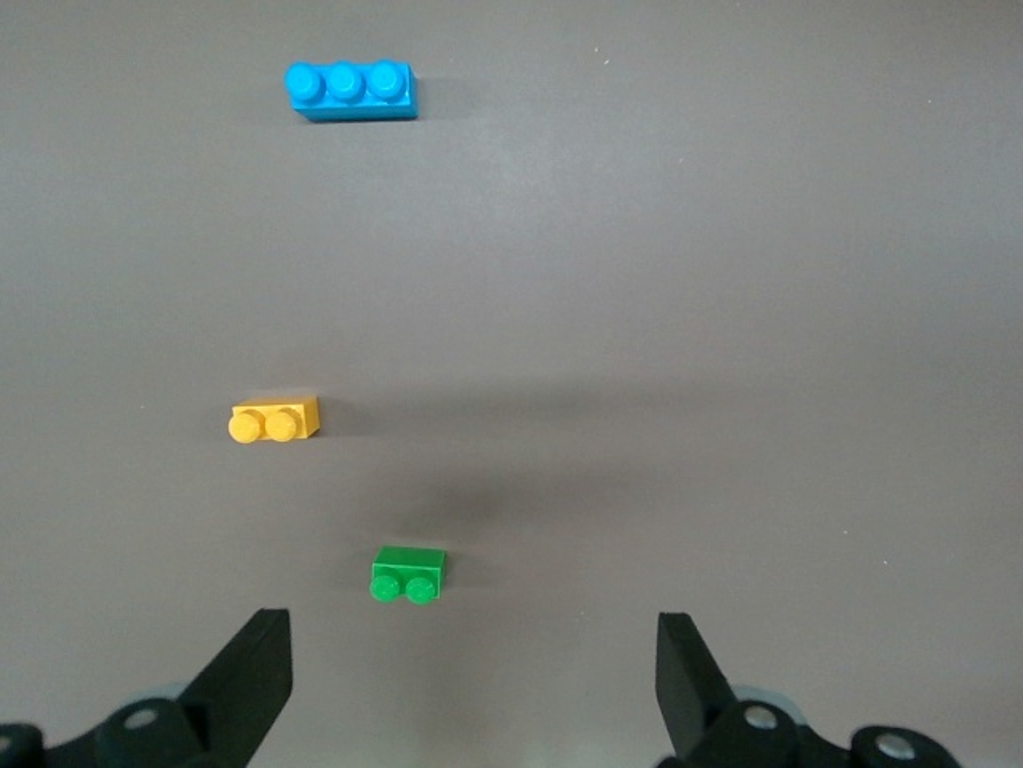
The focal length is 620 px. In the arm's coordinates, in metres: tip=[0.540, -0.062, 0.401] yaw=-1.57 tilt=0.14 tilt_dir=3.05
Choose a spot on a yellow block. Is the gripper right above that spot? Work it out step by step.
Yellow block: pixel (285, 420)
Going straight down, the gripper lands at: (510, 356)
Offset right in the image ≈ -0.191 m
Offset up in the image ≈ -0.041 m
Image right, in the arm's axes = (cos(yaw), sin(yaw)) = (cos(-1.57), sin(-1.57)) = (0.001, -1.000)
Image up, in the arm's axes = (-sin(yaw), cos(yaw)) = (1.000, 0.001)
Move = offset right * image right + offset up * image up = -0.191 * (0.001, -1.000) + (-0.041) * (1.000, 0.001) = (-0.041, 0.191) m
New position = tip + move = (0.540, -0.062) + (-0.041, 0.191) = (0.499, 0.129) m
Distance to move = sqrt((-0.041)^2 + 0.191^2) = 0.195 m
Lined up (within 0.02 m)? 0.195 >= 0.02, so no
